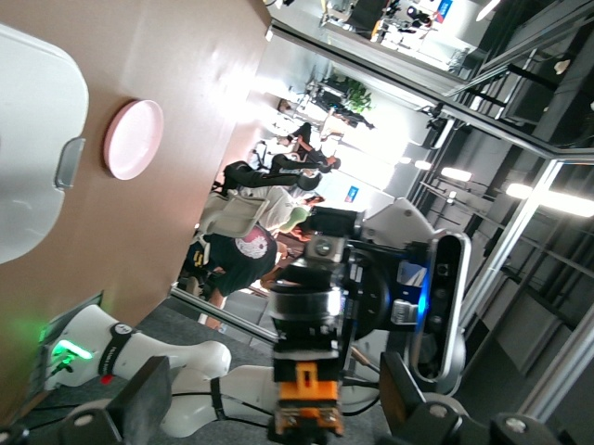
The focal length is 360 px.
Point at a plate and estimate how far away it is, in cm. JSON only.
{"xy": [135, 132], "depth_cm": 79.5}
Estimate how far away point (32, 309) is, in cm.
72.6
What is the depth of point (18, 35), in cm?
30.7
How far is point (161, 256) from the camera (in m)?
1.318
